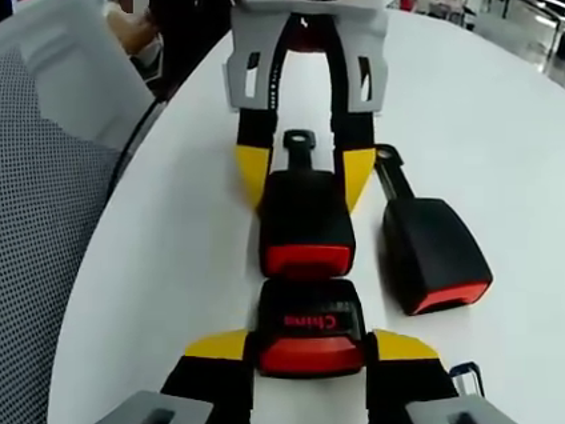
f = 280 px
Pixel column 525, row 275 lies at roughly 149 mm from the camera.
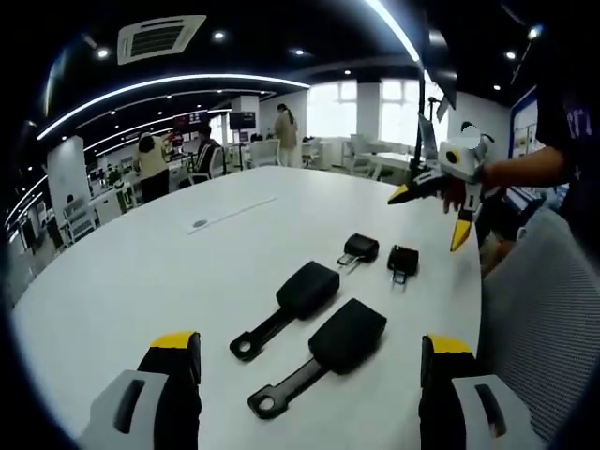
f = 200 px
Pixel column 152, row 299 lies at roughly 234 mm from the camera.
